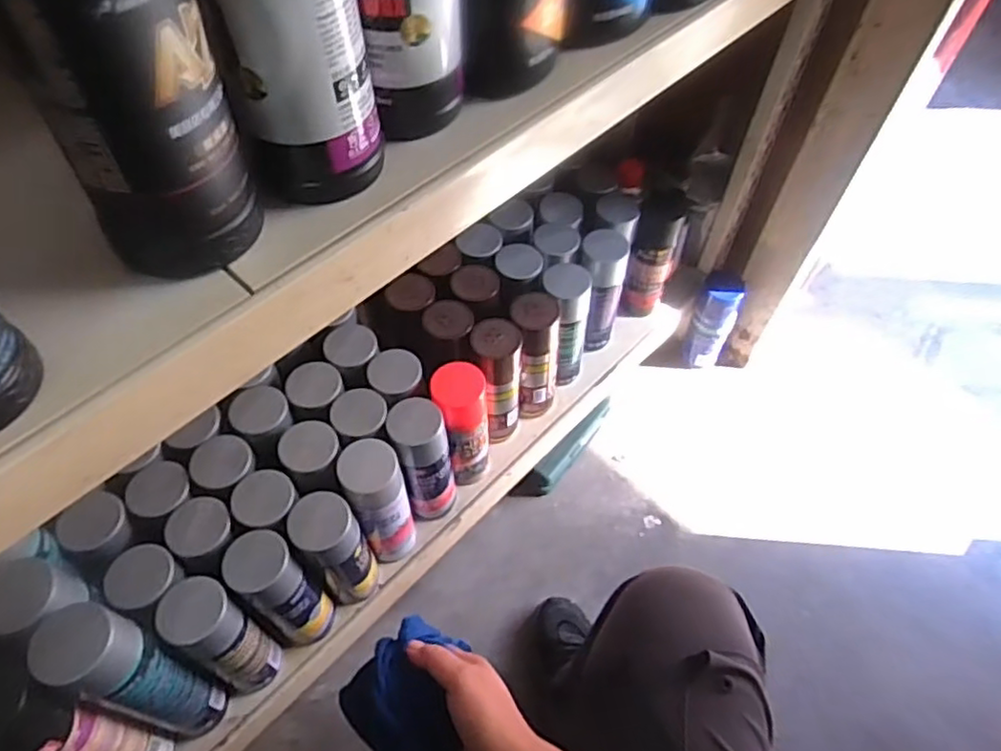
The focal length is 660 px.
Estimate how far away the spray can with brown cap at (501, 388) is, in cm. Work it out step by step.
Edge pixels: (486, 319), (509, 436)
Actual span: about 15.6 cm
Span in the image = sqrt((509 - 486)^2 + (436 - 319)^2) = 119 px
Depth = focal length * actual span / span in the image = 660 * 15.6 / 119 = 86.5 cm
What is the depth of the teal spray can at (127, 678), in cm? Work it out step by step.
Edge pixels: (34, 632), (228, 704)
Actual span: about 19.4 cm
Span in the image = sqrt((228 - 34)^2 + (704 - 632)^2) = 207 px
Depth = focal length * actual span / span in the image = 660 * 19.4 / 207 = 61.9 cm
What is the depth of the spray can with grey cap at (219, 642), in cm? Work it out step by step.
Edge pixels: (169, 588), (267, 685)
Actual span: about 14.1 cm
Span in the image = sqrt((267 - 169)^2 + (685 - 588)^2) = 138 px
Depth = focal length * actual span / span in the image = 660 * 14.1 / 138 = 67.4 cm
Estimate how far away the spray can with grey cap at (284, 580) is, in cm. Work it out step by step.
Edge pixels: (234, 540), (322, 638)
Actual span: about 14.1 cm
Span in the image = sqrt((322 - 234)^2 + (638 - 540)^2) = 132 px
Depth = focal length * actual span / span in the image = 660 * 14.1 / 132 = 70.5 cm
